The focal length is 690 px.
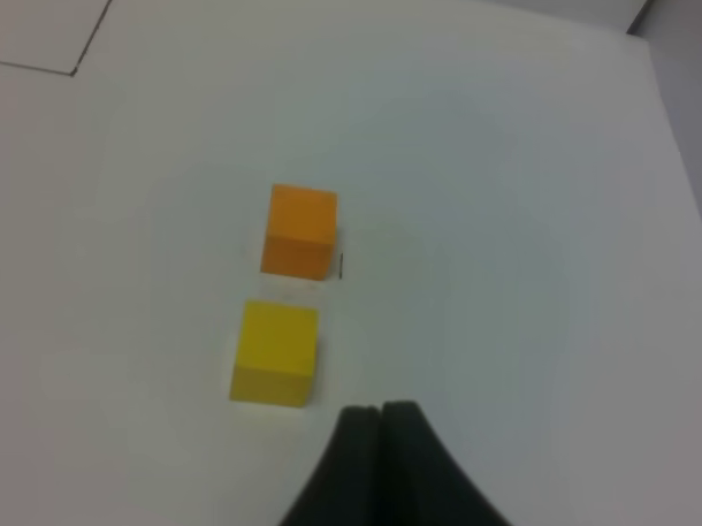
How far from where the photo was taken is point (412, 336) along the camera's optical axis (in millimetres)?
418

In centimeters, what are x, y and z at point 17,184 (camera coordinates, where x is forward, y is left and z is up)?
(43.4, 20.7, 4.9)

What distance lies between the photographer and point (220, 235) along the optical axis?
1.440 feet

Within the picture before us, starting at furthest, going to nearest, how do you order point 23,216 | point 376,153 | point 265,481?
point 376,153 → point 23,216 → point 265,481

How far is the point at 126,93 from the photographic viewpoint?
0.50 metres

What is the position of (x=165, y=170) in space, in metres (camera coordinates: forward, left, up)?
(0.464, 0.124, 0.061)

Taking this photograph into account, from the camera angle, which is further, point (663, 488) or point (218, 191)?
point (218, 191)

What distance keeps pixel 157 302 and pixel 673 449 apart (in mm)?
308

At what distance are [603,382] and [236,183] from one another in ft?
0.87

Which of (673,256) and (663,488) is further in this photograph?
(673,256)

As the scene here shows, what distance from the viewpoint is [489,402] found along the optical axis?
399 millimetres

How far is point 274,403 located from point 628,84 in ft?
1.49

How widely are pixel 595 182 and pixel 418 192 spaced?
147 millimetres

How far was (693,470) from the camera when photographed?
1.292 ft

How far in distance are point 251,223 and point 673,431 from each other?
28.4 centimetres

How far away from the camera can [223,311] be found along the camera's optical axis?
15.94 inches

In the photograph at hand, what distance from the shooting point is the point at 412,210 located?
0.48 m

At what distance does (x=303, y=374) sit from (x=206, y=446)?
0.201 ft

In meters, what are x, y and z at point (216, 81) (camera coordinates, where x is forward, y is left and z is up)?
(0.530, 0.102, 0.138)

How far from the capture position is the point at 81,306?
0.39 meters

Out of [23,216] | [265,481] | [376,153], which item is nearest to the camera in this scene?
[265,481]

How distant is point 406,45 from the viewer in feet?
2.00
